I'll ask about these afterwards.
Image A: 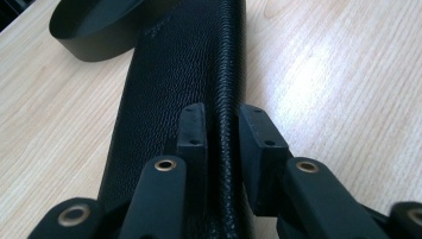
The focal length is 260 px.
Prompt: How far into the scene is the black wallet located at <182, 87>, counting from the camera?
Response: 152 millimeters.

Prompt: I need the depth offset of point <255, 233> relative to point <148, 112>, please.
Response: -59 millimeters.

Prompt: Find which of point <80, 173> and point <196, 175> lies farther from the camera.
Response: Point <80, 173>.

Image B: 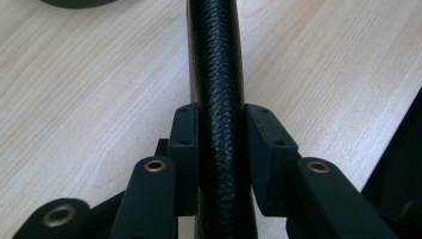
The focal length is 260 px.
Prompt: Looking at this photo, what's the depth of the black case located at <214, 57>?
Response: 114 millimeters.

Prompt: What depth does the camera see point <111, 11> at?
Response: 220 millimeters.

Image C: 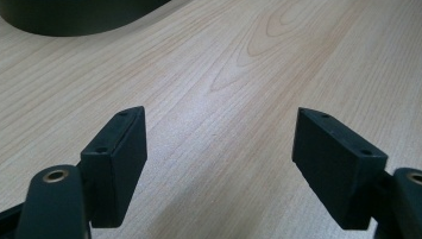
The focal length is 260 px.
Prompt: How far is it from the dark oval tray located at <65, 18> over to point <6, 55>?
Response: 49 millimeters.

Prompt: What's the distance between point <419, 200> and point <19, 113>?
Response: 182 millimeters.

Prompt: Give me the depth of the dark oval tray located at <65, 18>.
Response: 177 millimeters.

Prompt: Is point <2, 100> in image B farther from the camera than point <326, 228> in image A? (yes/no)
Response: Yes.

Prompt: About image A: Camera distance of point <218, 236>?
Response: 82 millimeters.

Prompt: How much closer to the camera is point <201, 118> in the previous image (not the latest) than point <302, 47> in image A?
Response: 57 millimeters.

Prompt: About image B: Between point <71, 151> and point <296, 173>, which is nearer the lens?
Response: Point <296, 173>.

